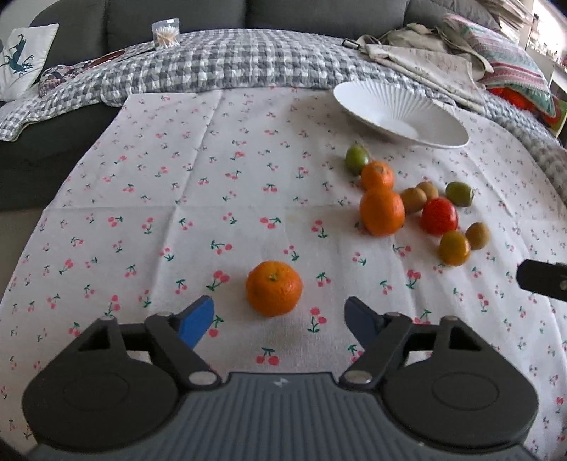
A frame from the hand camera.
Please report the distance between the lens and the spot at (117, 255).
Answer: roughly 19.5 cm
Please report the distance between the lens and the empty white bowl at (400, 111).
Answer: roughly 36.8 cm
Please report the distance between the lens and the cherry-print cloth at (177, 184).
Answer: roughly 25.0 cm
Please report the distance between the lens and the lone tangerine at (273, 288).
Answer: roughly 15.7 cm
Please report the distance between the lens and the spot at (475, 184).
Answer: roughly 28.0 cm
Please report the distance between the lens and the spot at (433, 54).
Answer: roughly 48.8 cm
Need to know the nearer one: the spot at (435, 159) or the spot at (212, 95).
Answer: the spot at (435, 159)
